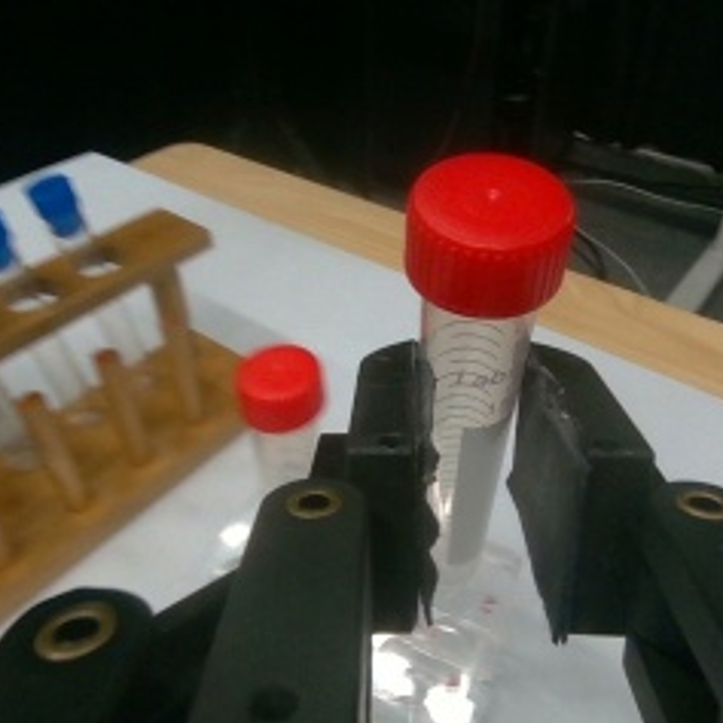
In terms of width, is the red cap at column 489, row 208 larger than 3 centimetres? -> no
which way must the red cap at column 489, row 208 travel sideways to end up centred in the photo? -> left
